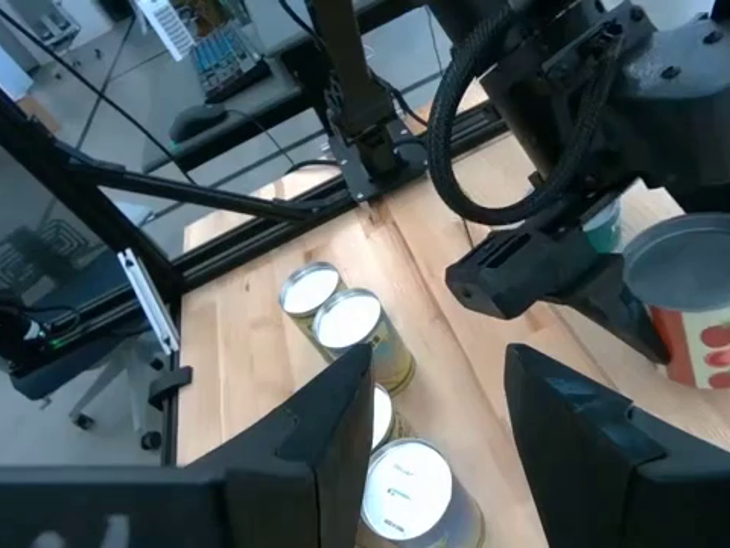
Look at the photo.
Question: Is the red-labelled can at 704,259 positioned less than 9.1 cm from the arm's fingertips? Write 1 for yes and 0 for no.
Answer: 0

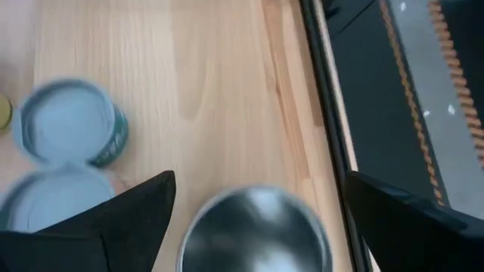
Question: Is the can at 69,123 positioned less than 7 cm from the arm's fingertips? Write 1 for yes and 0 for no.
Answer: 0

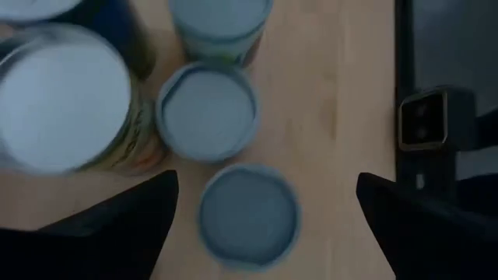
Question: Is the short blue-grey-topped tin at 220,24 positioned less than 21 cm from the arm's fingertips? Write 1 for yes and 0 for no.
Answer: 1

